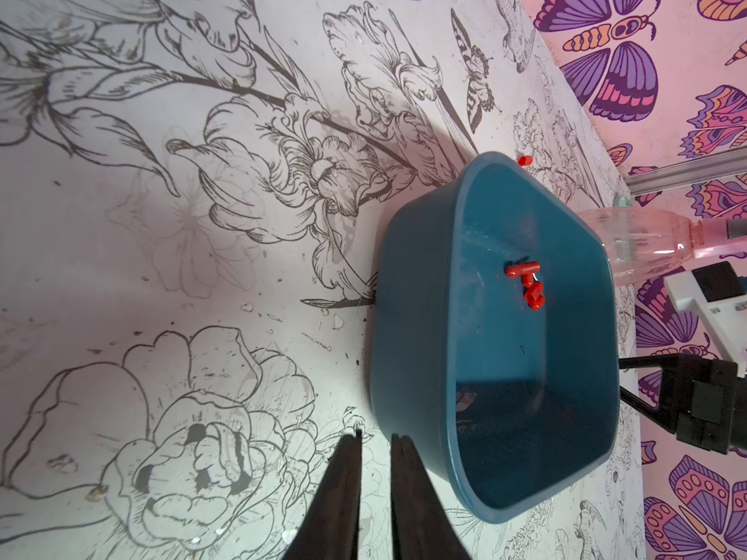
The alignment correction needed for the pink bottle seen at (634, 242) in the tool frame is 26.2 cm to the right and 2.9 cm down.
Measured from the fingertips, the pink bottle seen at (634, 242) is 35.5 cm away.
